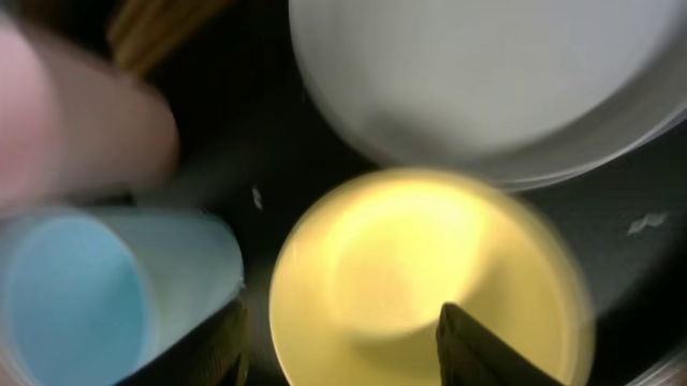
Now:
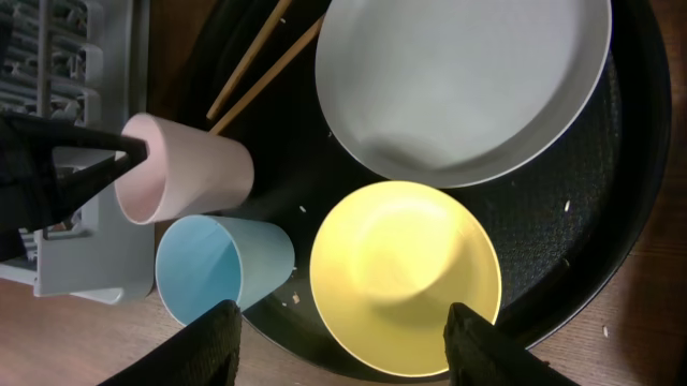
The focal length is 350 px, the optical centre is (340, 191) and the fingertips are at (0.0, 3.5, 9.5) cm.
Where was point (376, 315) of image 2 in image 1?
[357, 354]
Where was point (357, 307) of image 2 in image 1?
[336, 346]
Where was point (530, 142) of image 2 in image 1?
[623, 120]
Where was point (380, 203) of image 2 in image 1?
[370, 204]
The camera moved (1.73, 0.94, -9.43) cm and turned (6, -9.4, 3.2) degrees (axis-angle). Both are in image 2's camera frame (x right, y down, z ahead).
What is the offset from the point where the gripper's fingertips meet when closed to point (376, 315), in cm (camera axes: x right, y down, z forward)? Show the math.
Same point in image 1: (357, 354)
Lens distortion: small
Without the rotation = (357, 354) rotated by (-6, 9.4, -3.2) degrees = (429, 403)
Shift in y = 403 − 315 = 88 px
Pixels from centre = 403 − 191 = 212 px
Depth = (focal length × move down − pixels from centre × move ahead) ÷ shift = (350 × 0.94 − 212 × (-9.43)) ÷ 88 = (329 − (-1999.16)) ÷ 88 = 2328.16 ÷ 88 = 26.5 cm
Right of the camera = (x − centre x) × depth ÷ focal length = (376 − 340) × 26.5 ÷ 350 = 2.7 cm
Down from the camera = (y − centre y) × depth ÷ focal length = (315 − 191) × 26.5 ÷ 350 = 9.4 cm
From the fingertips = (right, down, depth) − fingertips = (2.7, 9.4, 26.5) − (0.0, 3.5, 9.5) = (2.7, 5.9, 17.0) cm
Would closing now pinch that exact spot? no
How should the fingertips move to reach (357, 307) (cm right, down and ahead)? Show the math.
Same point in image 1: (336, 346)
Lens distortion: small
Without the rotation = (336, 346) rotated by (-6, 9.4, -3.2) degrees = (406, 393)
Shift in y = 393 − 307 = 86 px
Pixels from centre = 393 − 191 = 202 px
Depth = (focal length × move down − pixels from centre × move ahead) ÷ shift = (350 × 0.94 − 202 × (-9.43)) ÷ 86 = (329 − (-1904.86)) ÷ 86 = 2233.86 ÷ 86 = 26.0 cm
Right of the camera = (x − centre x) × depth ÷ focal length = (357 − 340) × 26.0 ÷ 350 = 1.3 cm
Down from the camera = (y − centre y) × depth ÷ focal length = (307 − 191) × 26.0 ÷ 350 = 8.6 cm
From the fingertips = (right, down, depth) − fingertips = (1.3, 8.6, 26.0) − (0.0, 3.5, 9.5) = (1.3, 5.1, 16.5) cm
Would closing now pinch that exact spot? no
